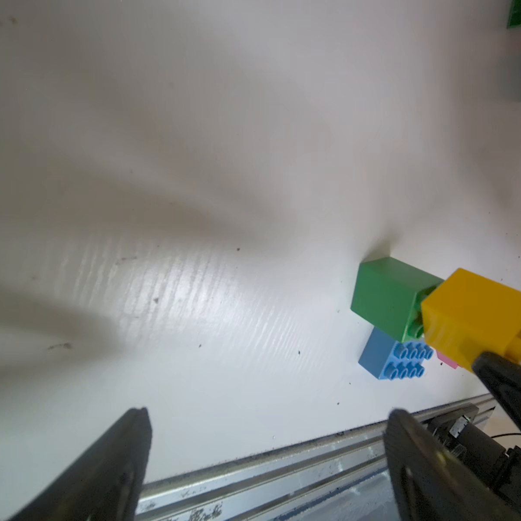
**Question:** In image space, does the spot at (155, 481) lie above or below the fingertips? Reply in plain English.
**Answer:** The spot at (155, 481) appears below the fingertips in the picture.

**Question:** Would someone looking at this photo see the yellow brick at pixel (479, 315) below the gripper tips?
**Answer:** No.

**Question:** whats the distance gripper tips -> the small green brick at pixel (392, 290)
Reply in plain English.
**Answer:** About 104 mm straight-line.

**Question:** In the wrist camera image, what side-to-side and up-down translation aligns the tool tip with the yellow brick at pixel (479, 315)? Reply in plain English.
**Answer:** Adjust 104 mm right and 1 mm up.

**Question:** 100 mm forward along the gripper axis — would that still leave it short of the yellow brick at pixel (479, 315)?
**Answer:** no

